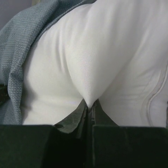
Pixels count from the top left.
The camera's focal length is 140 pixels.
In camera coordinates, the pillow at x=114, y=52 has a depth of 13.9 centimeters.
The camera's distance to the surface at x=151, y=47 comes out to 14.3 centimeters.
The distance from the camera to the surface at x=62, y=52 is 15.7 centimeters.
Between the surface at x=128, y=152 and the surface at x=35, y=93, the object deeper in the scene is the surface at x=35, y=93.
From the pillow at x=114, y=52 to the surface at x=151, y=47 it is 4.3 centimeters.
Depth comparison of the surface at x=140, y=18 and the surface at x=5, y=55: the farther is the surface at x=5, y=55.
